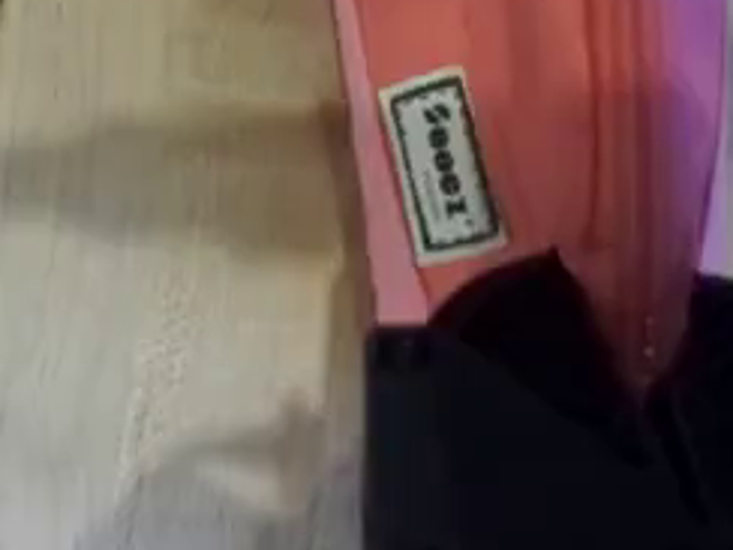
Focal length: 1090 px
the depth at the surface at column 88, row 151? Reply in plain English.
10.1 inches, roughly.
Does the surface at column 268, row 142 sit beyond the 18 inches mark from the camera? (Y/N)
N.
Camera distance of the surface at column 229, row 82? Reply in plain English.
I'd estimate 10.2 inches.
Distance of the surface at column 250, row 235 from the lens? Reply in plain English.
Maybe 10.2 inches.
How far off is the surface at column 223, row 37 from whoever took this picture? Reply in plain English.
About 10.2 inches.
how far is the surface at column 229, row 82 from the surface at column 235, row 64 in real life
Reply in plain English.
Somewhere around 0.2 inches.
Tell me the distance from the camera to the surface at column 157, row 515. Reply in plain English.
Close to 10.1 inches.
